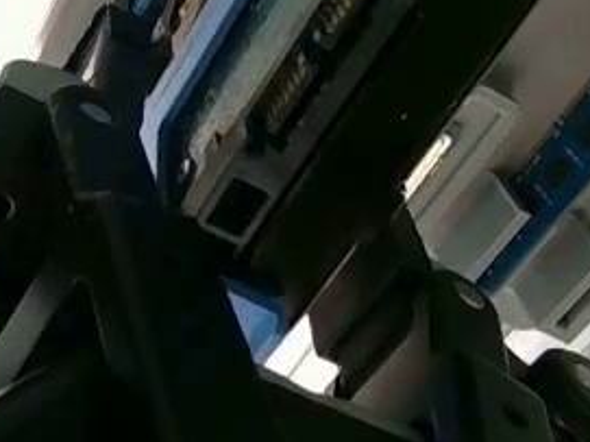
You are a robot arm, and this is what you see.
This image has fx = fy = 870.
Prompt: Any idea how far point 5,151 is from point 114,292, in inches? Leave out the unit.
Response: 1.3

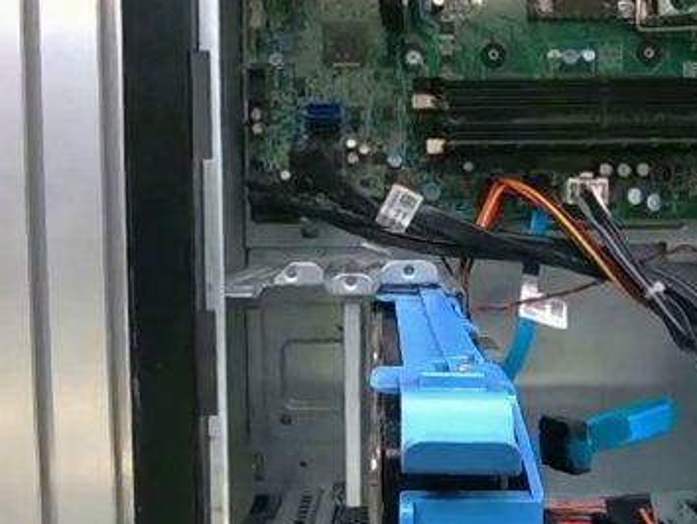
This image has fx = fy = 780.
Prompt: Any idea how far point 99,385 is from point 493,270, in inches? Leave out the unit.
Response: 8.5

